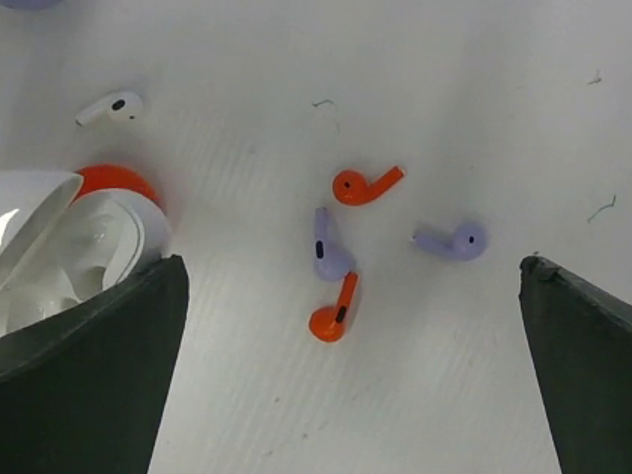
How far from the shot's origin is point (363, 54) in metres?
0.263

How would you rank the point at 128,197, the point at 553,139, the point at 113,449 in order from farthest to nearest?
the point at 553,139 → the point at 128,197 → the point at 113,449

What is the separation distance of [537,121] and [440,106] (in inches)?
1.77

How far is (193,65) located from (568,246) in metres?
0.190

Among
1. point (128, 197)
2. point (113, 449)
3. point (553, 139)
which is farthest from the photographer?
point (553, 139)

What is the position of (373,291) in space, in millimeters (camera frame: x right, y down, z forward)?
(27, 24, 267)

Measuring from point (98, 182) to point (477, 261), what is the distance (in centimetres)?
17.0

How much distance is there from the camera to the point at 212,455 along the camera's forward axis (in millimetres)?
278

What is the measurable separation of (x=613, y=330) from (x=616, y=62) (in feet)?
0.671

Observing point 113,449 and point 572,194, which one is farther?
point 572,194

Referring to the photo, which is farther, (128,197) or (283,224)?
(283,224)

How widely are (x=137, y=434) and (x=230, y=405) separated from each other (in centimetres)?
15.9

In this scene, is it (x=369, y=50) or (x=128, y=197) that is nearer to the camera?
(x=128, y=197)

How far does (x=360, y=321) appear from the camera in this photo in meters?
0.269

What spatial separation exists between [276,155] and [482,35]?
10.9 centimetres

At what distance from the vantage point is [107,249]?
0.132 m

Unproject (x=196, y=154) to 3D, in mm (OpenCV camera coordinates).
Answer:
(-54, -38, 272)

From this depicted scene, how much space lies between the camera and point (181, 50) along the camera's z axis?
27.1 centimetres

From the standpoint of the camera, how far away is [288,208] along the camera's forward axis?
269mm

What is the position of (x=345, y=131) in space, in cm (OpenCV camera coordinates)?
(1.4, -4.8, 26.5)

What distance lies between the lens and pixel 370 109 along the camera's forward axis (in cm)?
26.4

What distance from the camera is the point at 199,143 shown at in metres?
0.272

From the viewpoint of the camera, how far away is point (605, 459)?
0.098m
